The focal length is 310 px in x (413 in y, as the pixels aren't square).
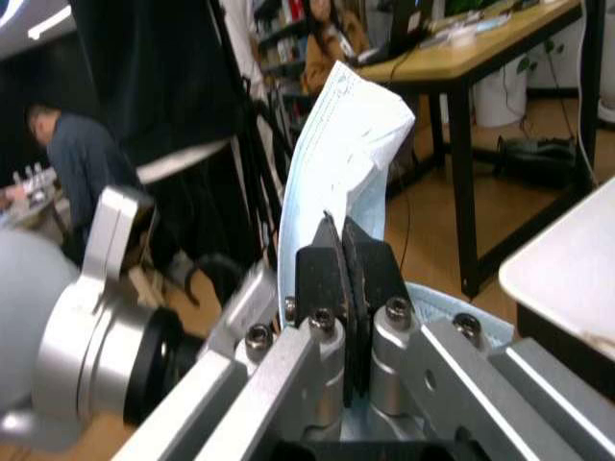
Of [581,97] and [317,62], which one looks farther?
[317,62]

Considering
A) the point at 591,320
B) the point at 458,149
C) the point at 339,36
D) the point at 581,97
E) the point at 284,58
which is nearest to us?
the point at 591,320

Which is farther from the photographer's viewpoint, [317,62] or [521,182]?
[317,62]

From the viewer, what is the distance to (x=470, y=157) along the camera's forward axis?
1111 mm

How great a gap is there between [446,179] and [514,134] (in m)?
0.55

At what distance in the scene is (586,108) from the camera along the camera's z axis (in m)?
1.31

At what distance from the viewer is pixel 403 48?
1.47 meters

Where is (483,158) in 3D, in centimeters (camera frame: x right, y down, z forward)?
(113.4, -35.0, 195.8)

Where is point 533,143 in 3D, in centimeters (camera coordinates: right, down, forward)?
(122.3, -35.6, 164.5)

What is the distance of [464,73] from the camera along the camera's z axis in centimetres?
100.4

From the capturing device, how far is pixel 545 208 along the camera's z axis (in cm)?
144.7

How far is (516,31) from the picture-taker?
105.0 centimetres

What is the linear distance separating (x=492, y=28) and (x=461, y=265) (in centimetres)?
70.5

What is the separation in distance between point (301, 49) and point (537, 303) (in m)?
2.79

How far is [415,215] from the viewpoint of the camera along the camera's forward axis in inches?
75.40

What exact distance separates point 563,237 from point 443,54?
104.4cm

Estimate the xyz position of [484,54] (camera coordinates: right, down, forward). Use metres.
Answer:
(0.591, -0.438, 1.012)

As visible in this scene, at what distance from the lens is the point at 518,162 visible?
1655 mm

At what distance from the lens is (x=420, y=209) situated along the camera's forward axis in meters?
1.94

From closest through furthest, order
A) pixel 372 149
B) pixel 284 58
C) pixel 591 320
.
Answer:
pixel 372 149 → pixel 591 320 → pixel 284 58

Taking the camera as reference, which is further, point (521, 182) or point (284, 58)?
point (284, 58)

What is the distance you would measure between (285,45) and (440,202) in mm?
1817

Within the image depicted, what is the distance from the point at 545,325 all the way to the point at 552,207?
60.32 inches
